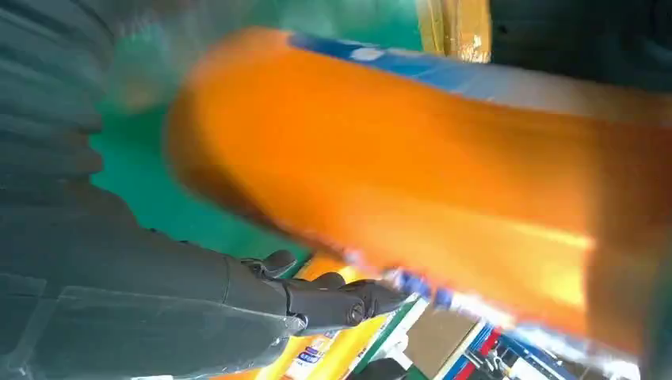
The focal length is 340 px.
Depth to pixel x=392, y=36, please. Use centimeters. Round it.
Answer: 30 centimeters.
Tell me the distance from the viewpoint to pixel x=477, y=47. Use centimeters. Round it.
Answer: 38 centimeters.
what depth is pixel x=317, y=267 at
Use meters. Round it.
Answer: 0.35 meters.
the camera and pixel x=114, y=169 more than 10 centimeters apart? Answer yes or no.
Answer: Yes.
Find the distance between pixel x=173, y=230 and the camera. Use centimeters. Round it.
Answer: 24 centimeters.
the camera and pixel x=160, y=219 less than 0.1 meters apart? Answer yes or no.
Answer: No.
